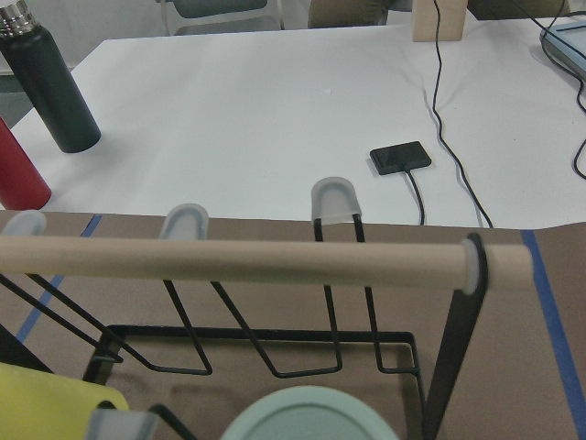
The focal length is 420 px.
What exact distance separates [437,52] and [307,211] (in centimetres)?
46.1

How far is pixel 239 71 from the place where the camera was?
843mm

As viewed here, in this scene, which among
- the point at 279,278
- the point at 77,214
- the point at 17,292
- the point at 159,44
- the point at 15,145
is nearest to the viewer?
the point at 279,278

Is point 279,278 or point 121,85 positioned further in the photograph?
point 121,85

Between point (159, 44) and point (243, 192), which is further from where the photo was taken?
point (159, 44)

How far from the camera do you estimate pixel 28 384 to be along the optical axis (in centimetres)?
16.1

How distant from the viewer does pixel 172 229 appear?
178 mm

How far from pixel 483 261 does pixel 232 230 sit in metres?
0.298

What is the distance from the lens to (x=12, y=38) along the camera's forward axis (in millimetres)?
570

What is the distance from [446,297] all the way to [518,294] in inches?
2.08

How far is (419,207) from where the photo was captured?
1.752 ft

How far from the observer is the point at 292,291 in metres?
0.343

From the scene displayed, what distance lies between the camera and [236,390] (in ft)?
0.951

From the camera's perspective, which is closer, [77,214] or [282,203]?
[77,214]

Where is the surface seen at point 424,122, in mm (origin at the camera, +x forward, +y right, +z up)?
(659, 204, 154)

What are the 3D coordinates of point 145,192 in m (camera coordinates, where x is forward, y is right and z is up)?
(0.614, -0.214, 0.043)

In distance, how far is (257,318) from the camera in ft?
1.083

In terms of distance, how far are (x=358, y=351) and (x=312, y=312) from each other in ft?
0.154

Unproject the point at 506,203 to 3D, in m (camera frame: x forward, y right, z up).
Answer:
(0.525, 0.264, 0.023)

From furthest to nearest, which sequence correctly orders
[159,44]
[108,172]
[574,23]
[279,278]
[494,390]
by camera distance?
[159,44], [574,23], [108,172], [494,390], [279,278]

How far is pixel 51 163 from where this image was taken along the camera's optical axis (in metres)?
0.688

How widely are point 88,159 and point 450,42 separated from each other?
702 millimetres

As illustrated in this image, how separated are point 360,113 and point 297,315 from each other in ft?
1.503
